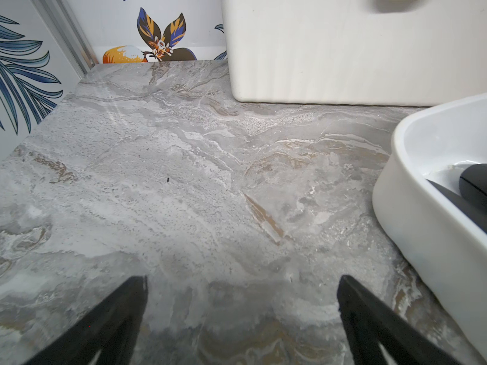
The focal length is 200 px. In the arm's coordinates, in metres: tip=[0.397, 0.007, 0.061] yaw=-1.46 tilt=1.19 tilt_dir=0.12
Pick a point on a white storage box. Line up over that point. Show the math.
White storage box: pixel (482, 128)
Where the gripper would land: (245, 312)
Error right in the image ≈ 0.197 m
Error up in the image ≈ 0.110 m
Image right, in the arm's axes = (cos(yaw), sin(yaw)) = (cos(-1.46), sin(-1.46)) = (0.111, -0.994)
Image up, in the arm's axes = (-sin(yaw), cos(yaw)) = (0.994, 0.111)
Move = error right × image right + error up × image up = 0.197 × (0.111, -0.994) + 0.110 × (0.994, 0.111) = (0.131, -0.184) m
Target = tip + move = (0.397, 0.007) + (0.131, -0.184) = (0.528, -0.177) m
Length of the move = √(0.131² + (-0.184)²) = 0.226 m
Lined up to begin with (within 0.02 m)? 0.226 ≥ 0.02, so no
